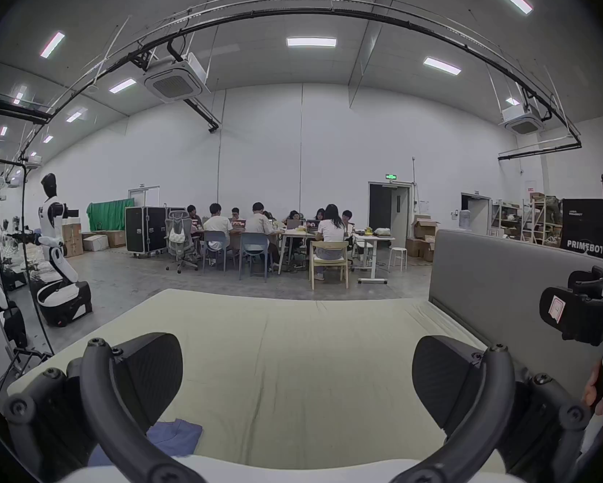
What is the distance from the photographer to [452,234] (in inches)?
42.05

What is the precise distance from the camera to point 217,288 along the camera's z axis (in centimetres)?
286.4

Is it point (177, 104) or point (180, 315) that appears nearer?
point (180, 315)

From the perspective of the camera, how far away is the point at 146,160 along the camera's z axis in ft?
19.74

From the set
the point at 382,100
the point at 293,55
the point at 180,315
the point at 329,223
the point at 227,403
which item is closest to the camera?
the point at 227,403

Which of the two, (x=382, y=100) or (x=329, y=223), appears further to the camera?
(x=382, y=100)

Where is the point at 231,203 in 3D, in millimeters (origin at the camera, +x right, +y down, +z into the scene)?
(-2206, -1185, 6191)

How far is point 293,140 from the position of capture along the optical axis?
19.469 ft

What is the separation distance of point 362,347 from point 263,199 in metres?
5.81

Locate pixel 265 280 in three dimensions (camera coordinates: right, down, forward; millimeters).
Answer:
(-603, 642, 3366)

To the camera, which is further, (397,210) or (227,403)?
(397,210)

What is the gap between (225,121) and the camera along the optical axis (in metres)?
5.86

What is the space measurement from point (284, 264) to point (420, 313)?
11.323ft

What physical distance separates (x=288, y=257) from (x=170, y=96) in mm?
4158

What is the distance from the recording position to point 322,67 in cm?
479.8

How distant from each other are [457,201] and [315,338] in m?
7.95

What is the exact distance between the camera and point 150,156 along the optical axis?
5996 millimetres

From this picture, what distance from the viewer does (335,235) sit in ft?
9.65

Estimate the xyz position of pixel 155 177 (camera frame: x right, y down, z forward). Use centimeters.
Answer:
(-536.4, -233.3, 610.1)

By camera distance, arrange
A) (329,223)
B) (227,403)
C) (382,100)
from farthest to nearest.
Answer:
(382,100) > (329,223) > (227,403)

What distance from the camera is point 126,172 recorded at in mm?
6074

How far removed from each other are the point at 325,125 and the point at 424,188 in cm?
389.6

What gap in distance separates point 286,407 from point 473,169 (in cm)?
927.2
